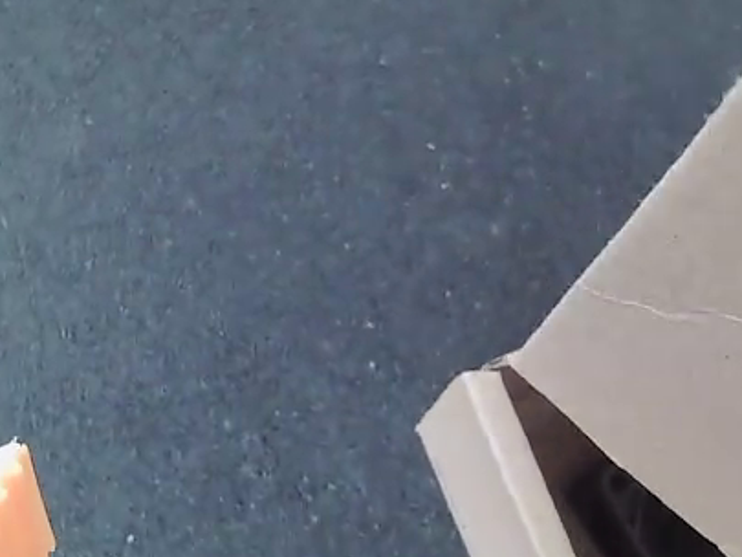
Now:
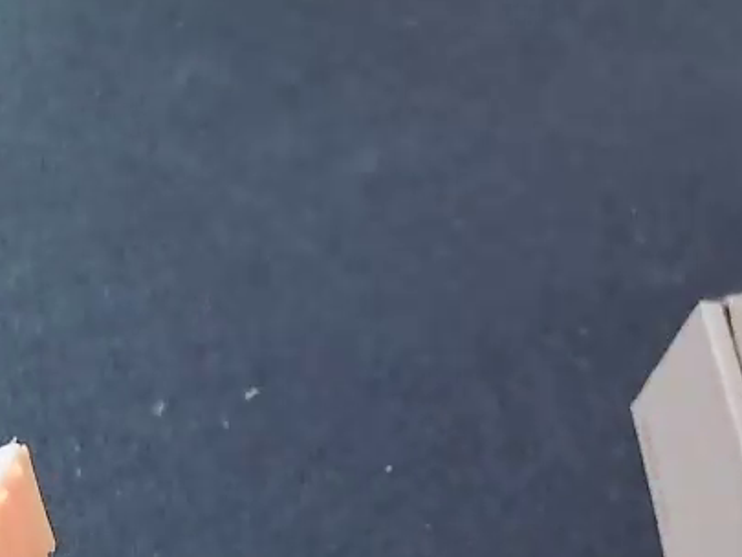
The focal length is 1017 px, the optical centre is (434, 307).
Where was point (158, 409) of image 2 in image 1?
out of view
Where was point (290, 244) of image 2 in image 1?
out of view
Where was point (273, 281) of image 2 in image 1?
out of view
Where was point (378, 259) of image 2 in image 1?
[93, 262]
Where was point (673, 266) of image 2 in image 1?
[490, 214]
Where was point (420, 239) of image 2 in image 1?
[143, 225]
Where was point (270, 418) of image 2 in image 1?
out of view
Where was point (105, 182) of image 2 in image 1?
out of view
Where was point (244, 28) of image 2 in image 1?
out of view
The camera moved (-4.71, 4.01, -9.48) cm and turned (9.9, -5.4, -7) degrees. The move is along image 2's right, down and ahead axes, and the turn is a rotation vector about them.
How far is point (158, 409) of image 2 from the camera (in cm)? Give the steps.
Same point in image 1: out of view, so can't triangulate
Depth by eye ≈ 33.1 cm
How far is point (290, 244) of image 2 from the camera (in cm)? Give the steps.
Same point in image 1: out of view, so can't triangulate
Depth by eye ≈ 35.7 cm
